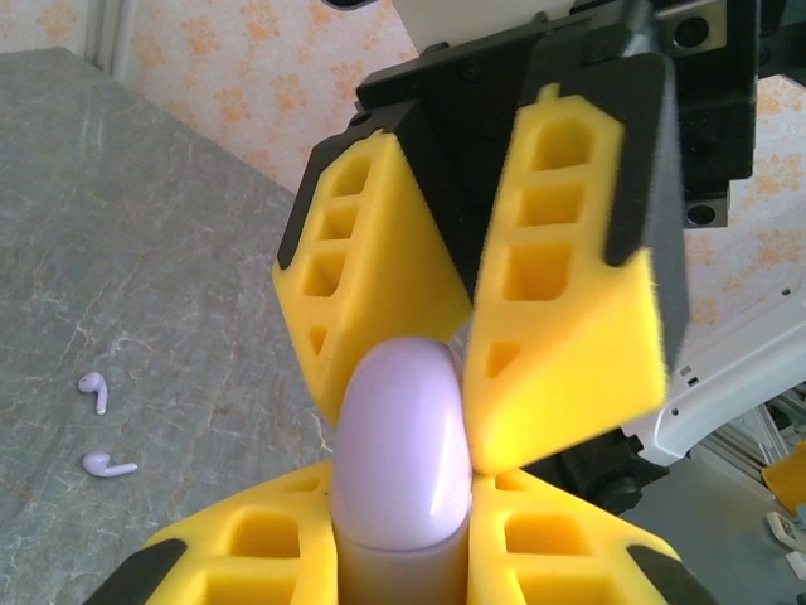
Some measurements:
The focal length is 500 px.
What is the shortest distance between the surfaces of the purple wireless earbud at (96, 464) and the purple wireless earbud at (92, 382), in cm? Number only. 3.5
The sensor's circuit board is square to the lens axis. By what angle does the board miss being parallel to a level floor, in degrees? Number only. 56
